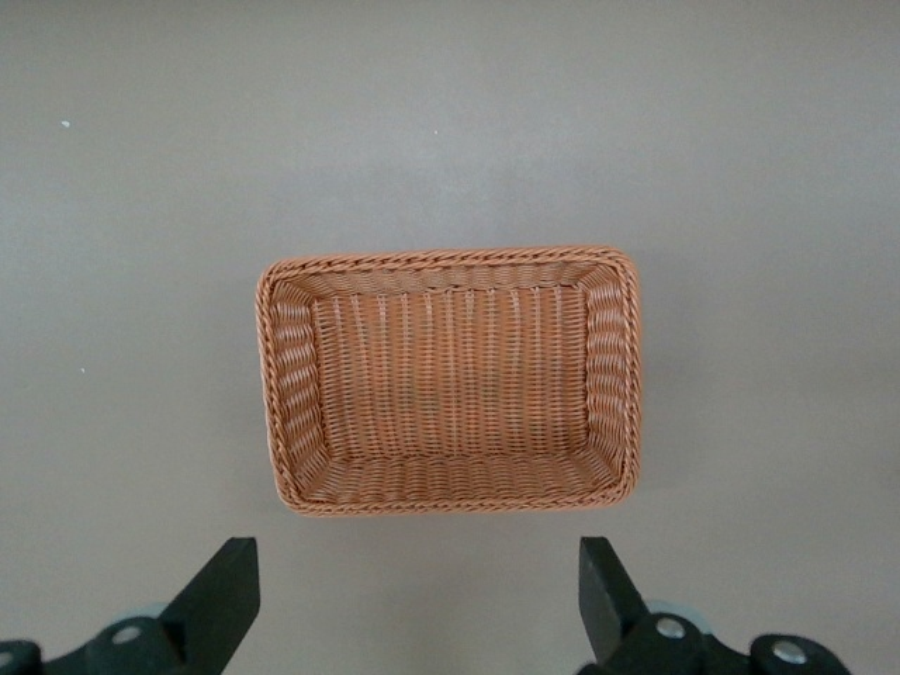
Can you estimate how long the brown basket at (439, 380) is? 339 mm
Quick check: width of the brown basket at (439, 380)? 236 mm
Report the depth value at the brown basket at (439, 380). 551 mm
